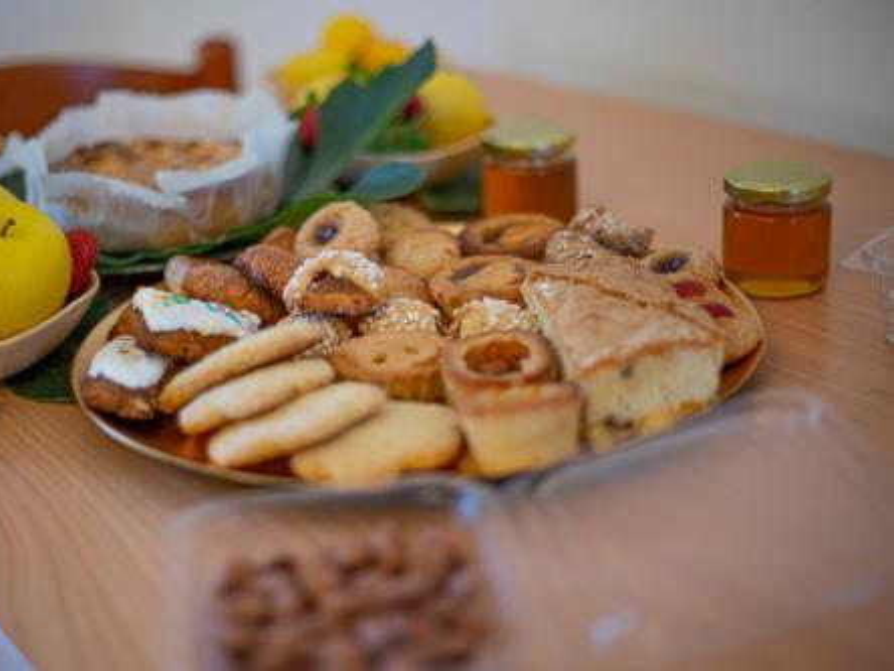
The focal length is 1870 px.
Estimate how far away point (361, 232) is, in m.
1.098
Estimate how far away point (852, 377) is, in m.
0.971
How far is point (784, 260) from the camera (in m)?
1.058
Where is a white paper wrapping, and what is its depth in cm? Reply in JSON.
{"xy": [174, 188], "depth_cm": 115.3}
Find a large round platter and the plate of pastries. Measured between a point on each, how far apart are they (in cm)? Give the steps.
Large round platter: at (194, 452), depth: about 92.3 cm
Plate of pastries: at (417, 347), depth: about 95.3 cm
Gap in the image plane: about 12.2 cm
Depth gap = 95.3 - 92.3 = 3.0 cm
Straight-line distance = sqrt(gap in the image plane^2 + depth gap^2) = sqrt(12.2^2 + 3.0^2) = 12.6 cm
